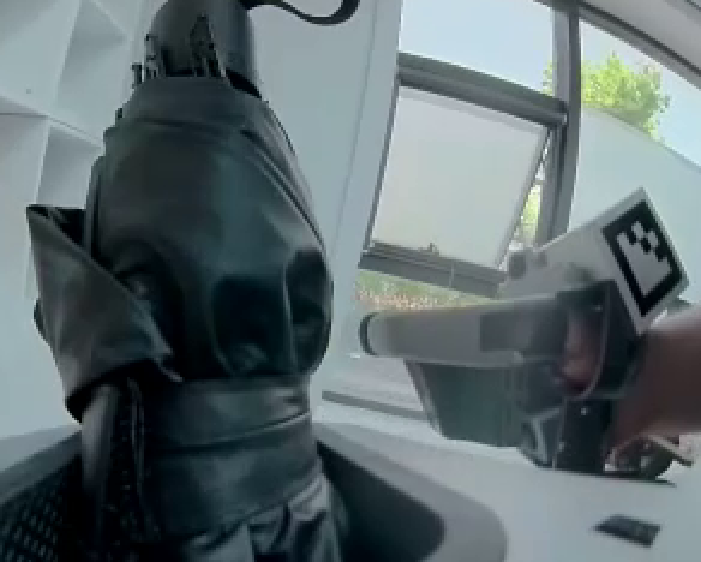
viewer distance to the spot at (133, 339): 67 mm
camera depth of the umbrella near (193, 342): 73 mm
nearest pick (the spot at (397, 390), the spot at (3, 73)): the spot at (3, 73)
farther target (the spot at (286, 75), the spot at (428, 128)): the spot at (428, 128)
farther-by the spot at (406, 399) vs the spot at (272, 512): 1742 mm
